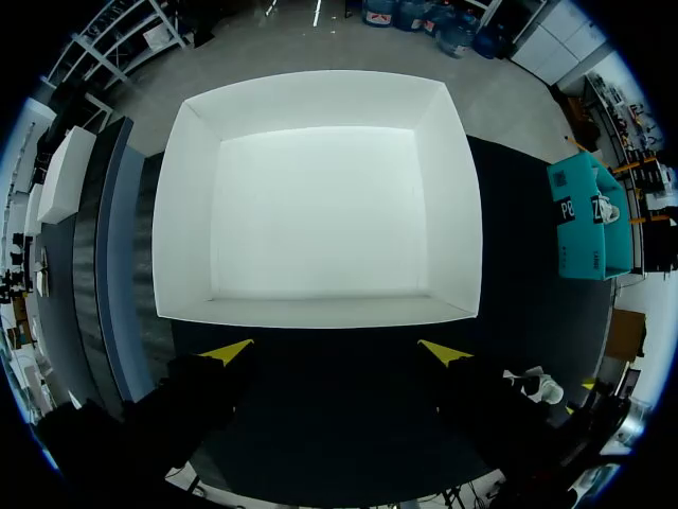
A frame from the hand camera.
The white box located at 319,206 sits 34.6 centimeters from the camera.
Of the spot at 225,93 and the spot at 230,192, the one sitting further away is the spot at 230,192.
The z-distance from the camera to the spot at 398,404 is 34.7 centimeters.
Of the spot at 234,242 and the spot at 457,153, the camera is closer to the spot at 457,153.
